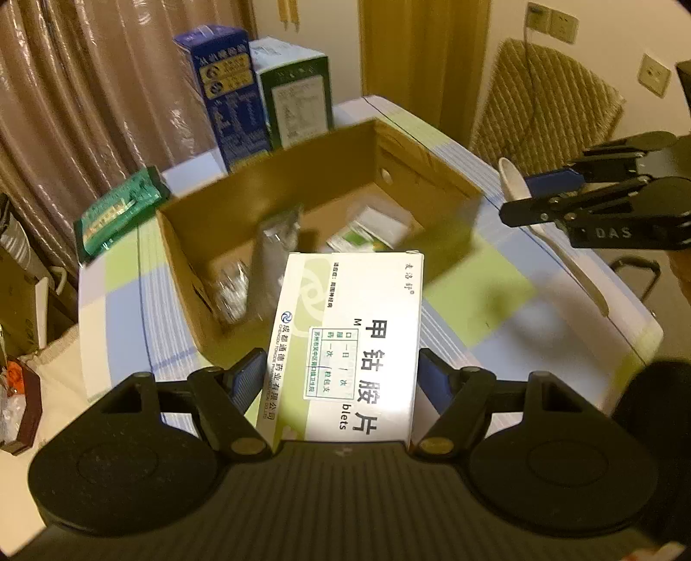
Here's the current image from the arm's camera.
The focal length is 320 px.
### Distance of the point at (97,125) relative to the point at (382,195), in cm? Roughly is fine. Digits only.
127

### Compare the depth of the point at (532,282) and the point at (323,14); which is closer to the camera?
point at (532,282)

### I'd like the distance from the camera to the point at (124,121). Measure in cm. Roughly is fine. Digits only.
104

